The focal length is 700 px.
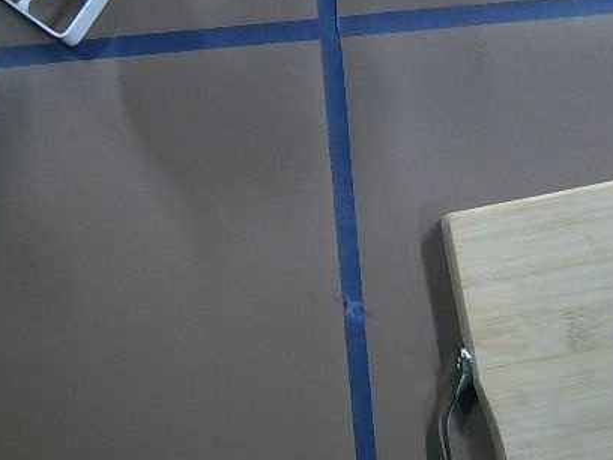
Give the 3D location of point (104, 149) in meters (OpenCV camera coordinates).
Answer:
(-0.095, -0.037, 0.332)

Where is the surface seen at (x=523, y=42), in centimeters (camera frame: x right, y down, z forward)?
(10.2, -8.8, 33.3)

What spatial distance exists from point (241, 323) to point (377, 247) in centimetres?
7.3

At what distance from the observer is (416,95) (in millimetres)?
332

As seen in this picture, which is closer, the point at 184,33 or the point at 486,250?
the point at 486,250

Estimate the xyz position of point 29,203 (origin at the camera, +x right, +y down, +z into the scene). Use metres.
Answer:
(-0.129, -0.012, 0.330)

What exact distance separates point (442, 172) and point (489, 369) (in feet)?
0.31

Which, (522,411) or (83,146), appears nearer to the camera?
(522,411)

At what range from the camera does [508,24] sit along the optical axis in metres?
0.33

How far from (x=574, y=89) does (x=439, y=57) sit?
2.57 inches

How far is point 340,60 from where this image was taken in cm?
33.5

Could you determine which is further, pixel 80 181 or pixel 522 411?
pixel 80 181

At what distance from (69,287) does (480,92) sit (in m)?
0.21

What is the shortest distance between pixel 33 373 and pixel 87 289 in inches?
1.83

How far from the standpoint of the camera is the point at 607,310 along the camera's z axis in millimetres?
310

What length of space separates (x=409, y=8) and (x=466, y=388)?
0.18 metres

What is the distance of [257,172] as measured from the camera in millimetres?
331

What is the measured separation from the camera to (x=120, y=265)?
1.076 ft

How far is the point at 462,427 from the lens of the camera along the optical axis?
32.1cm

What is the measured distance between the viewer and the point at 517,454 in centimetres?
30.8

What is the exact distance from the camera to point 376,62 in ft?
1.09
